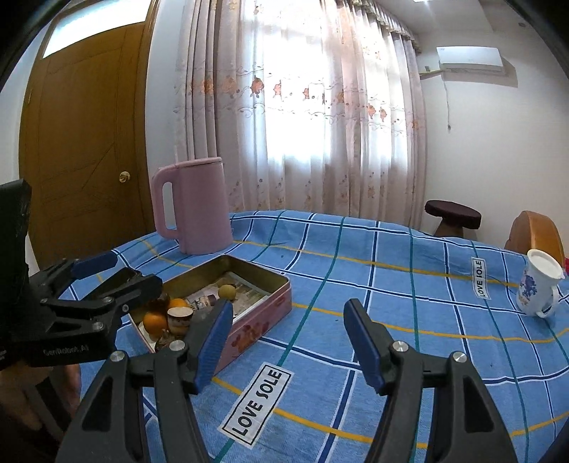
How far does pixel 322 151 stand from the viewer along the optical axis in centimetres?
132.9

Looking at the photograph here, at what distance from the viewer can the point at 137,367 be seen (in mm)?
61

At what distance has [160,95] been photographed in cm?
75.2

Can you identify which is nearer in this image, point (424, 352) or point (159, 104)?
point (424, 352)

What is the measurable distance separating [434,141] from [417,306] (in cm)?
247.3

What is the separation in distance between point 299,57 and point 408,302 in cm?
146.4

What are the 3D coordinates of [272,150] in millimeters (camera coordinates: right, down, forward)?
(-81, -533, 1147)

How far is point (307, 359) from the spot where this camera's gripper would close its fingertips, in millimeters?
130

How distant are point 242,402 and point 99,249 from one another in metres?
1.120

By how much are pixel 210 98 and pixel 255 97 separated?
24.7cm

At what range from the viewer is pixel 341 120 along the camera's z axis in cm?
124.5

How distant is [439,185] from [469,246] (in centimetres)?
221.1

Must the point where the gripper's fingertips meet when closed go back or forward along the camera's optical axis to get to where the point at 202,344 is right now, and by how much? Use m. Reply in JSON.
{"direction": "back", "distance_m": 0.053}

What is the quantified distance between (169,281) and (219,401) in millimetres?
193

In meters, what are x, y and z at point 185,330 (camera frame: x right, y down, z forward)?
(-0.119, 0.100, 0.224)

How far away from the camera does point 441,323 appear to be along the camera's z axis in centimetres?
23.8

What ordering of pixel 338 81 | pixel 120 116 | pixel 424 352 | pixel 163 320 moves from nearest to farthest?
pixel 424 352, pixel 163 320, pixel 120 116, pixel 338 81

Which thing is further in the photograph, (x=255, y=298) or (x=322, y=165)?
(x=322, y=165)

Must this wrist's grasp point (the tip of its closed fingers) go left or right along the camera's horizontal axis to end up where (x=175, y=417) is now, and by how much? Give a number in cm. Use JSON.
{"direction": "left", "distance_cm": 3.3}

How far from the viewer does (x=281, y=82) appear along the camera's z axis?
39.97 inches

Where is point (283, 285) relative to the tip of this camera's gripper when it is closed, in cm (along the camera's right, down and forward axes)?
(-0.5, 1.5, 14.9)

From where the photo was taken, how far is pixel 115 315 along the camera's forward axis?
0.290 ft

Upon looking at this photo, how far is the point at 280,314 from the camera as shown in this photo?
28.2 cm

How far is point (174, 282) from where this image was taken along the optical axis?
0.300 meters

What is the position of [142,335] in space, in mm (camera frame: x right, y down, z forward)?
(-160, 100, 188)

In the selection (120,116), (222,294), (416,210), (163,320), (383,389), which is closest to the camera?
(383,389)

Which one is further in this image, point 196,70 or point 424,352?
point 196,70
